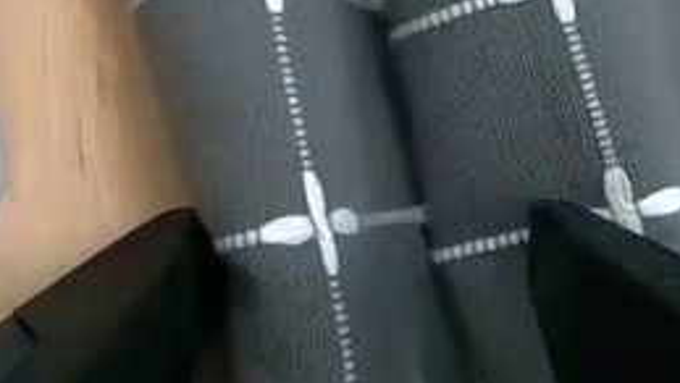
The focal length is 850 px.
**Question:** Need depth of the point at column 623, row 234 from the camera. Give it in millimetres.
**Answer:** about 95mm

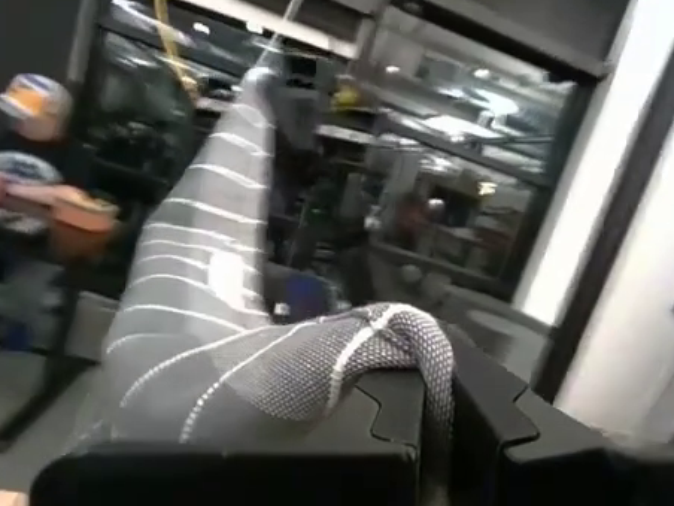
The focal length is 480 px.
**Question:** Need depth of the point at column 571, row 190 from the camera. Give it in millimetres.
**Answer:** about 3442mm

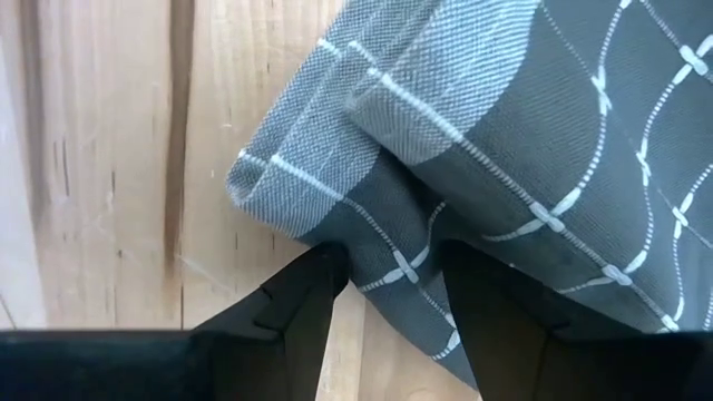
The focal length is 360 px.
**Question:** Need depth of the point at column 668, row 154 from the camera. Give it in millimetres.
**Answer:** about 109mm

